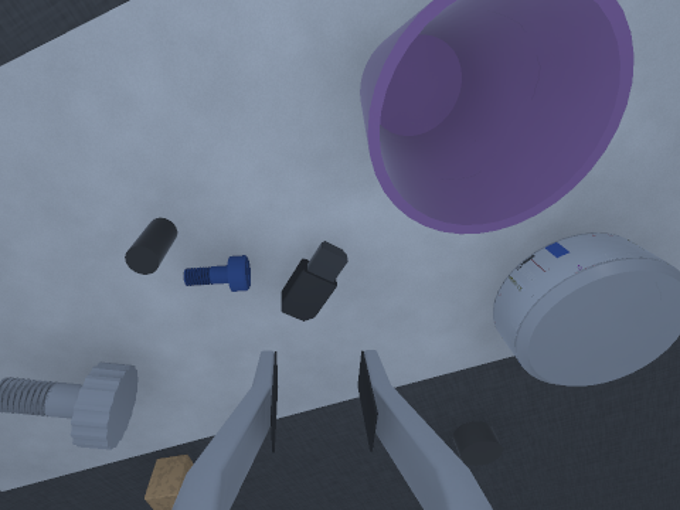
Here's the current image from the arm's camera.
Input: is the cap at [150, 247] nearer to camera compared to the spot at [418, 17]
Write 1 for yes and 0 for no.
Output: 0
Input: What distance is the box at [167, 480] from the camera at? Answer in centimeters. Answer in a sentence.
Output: The distance from the camera to the box at [167, 480] is 26.5 cm.
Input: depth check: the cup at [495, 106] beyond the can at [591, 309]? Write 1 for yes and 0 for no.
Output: 0
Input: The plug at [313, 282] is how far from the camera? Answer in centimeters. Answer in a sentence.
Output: The camera depth at the plug at [313, 282] is 19.3 cm.
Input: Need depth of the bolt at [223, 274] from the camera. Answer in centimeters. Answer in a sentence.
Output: From where the picture was taken, the bolt at [223, 274] is about 18.6 cm away.
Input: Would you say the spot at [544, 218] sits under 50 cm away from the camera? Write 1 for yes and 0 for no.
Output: 1
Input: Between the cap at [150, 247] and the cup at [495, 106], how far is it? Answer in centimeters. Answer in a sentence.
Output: Taking depth into account, the cup at [495, 106] and the cap at [150, 247] are 15.1 cm apart.
